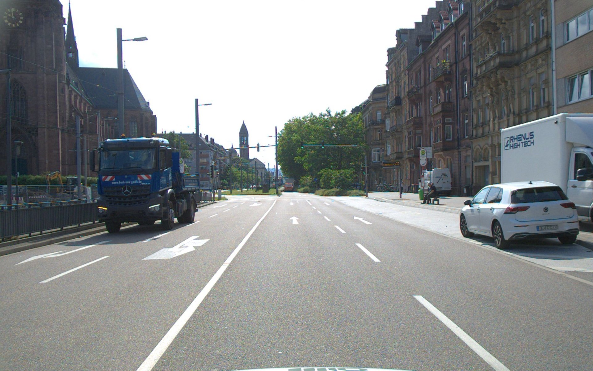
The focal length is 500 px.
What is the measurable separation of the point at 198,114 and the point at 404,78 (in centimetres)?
3389

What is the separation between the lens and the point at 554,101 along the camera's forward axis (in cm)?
3074

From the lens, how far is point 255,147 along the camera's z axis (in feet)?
181

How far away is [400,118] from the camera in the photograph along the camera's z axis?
2805 inches

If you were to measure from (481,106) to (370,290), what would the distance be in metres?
37.8

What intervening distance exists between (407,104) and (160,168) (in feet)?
160

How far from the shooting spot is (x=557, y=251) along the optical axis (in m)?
10.8

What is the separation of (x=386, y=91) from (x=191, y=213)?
6086 cm

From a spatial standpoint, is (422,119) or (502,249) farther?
(422,119)

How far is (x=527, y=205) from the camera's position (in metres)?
12.0

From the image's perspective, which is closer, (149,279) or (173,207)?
(149,279)

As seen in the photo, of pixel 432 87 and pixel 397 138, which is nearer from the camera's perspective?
pixel 432 87

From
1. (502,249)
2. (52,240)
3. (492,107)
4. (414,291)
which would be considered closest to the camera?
(414,291)

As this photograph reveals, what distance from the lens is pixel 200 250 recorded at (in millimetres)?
12144

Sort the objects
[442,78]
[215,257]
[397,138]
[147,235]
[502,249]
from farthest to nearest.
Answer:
[397,138] > [442,78] > [147,235] > [502,249] > [215,257]

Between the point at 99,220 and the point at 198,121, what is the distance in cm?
2560

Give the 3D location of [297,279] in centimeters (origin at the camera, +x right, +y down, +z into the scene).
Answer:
(-6, 151, 819)

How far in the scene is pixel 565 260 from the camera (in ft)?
32.3

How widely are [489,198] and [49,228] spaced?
13.5 meters

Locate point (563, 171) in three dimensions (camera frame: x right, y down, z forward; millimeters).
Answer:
(7332, -307, 13944)

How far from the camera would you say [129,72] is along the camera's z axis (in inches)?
999

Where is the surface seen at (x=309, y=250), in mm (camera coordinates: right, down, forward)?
(196, 1509, 11575)

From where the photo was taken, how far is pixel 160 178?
62.5ft
